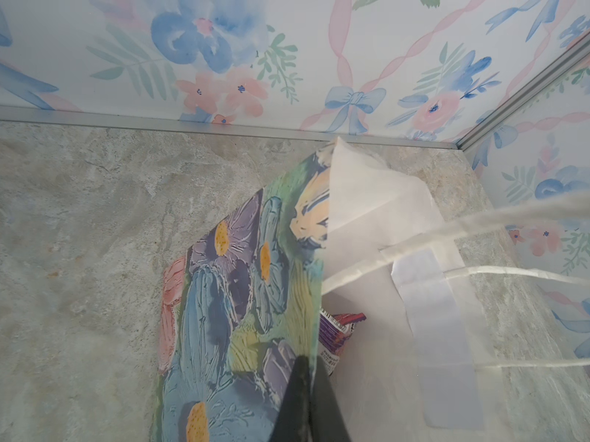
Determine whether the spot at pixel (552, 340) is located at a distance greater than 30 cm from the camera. yes
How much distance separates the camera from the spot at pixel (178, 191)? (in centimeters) 37.9 cm
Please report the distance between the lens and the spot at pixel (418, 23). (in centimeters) 41.5 cm
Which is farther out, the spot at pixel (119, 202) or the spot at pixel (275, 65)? the spot at pixel (275, 65)
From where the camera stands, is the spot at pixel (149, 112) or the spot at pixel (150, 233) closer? the spot at pixel (150, 233)
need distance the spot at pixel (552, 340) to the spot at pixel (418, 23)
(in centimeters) 72.6 cm
